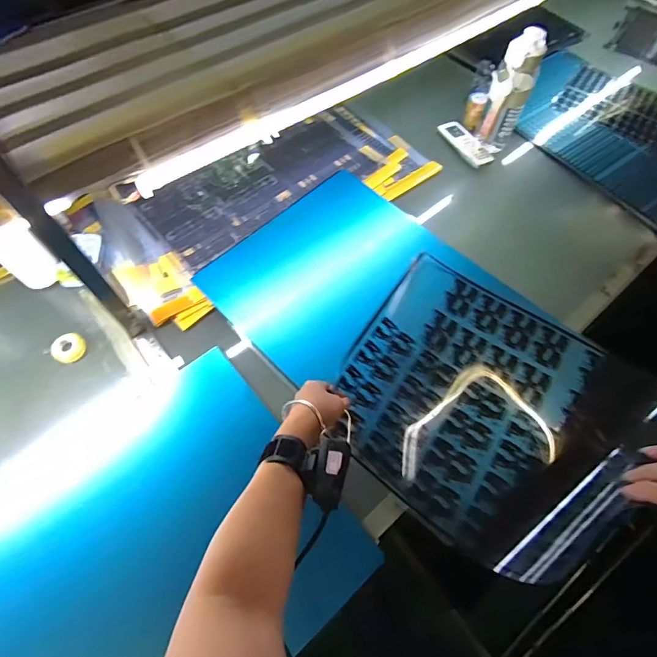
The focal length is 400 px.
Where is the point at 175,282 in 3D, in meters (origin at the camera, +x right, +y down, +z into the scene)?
(-0.282, -0.084, 0.728)

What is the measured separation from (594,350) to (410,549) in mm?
664

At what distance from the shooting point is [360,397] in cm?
60.3

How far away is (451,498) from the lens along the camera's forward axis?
575 mm

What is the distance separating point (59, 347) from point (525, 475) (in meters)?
0.769

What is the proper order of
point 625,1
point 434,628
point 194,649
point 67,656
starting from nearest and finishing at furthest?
point 194,649 → point 67,656 → point 434,628 → point 625,1

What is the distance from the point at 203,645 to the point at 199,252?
2.077 ft

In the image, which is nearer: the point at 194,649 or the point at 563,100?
the point at 194,649

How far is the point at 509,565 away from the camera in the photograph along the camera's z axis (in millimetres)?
506

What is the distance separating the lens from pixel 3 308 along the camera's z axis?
0.730 metres

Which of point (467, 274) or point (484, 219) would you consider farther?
point (484, 219)

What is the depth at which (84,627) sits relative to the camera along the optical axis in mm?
601

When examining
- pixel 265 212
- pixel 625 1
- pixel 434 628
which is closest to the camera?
pixel 265 212

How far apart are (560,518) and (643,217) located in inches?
27.74

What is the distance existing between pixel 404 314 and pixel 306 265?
0.216 meters

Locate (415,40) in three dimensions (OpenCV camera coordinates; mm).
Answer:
(140, -463, 636)

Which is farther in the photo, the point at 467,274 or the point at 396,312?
the point at 467,274

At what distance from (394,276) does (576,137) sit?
72.8 centimetres

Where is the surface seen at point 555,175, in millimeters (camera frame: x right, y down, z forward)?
(534, -360, 930)

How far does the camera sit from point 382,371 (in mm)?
636

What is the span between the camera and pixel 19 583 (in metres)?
0.556

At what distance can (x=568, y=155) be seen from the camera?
105.3 cm

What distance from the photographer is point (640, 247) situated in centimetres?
83.8
